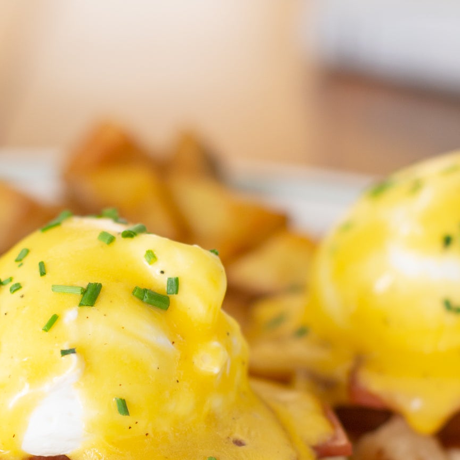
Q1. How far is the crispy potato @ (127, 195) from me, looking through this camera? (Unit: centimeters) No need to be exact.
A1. 36

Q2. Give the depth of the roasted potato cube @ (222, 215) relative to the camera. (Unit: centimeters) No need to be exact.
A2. 37

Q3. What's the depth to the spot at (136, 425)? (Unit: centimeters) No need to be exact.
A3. 24

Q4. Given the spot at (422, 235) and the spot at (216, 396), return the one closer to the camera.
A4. spot at (216, 396)

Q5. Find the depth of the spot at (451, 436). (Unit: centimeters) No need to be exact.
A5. 29

